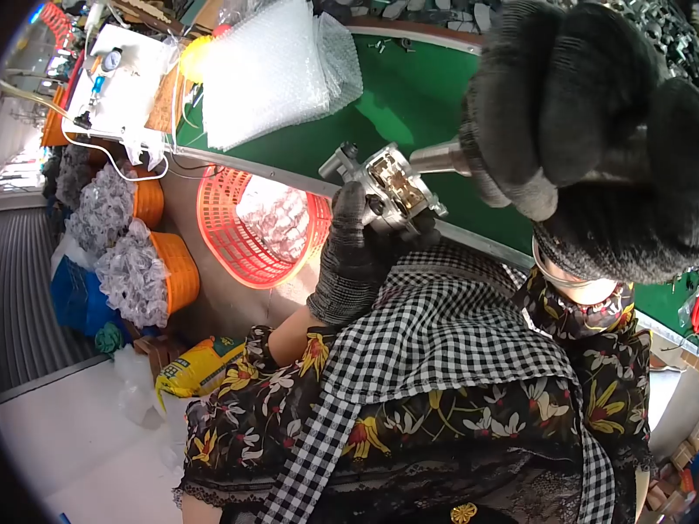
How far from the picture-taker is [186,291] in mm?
1333

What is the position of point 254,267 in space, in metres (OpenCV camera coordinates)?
(-0.397, 0.024, 1.073)

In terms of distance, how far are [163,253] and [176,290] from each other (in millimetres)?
210

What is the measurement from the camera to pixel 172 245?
50.90 inches

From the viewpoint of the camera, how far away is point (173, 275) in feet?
3.928

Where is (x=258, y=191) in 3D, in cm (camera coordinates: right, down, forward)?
(-44.3, -33.6, 121.8)

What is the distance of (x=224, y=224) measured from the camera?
1.143 metres

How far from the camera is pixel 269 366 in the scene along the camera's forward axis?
26.0 cm

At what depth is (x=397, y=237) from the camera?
0.270m

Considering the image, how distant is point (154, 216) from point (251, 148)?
1631 mm

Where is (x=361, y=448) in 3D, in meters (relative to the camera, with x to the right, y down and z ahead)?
(0.005, 0.115, 0.137)

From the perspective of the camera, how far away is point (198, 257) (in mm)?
1541

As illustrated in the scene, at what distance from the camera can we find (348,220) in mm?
211

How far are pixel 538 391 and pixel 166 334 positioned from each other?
1890 millimetres

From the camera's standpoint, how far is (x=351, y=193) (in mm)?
213
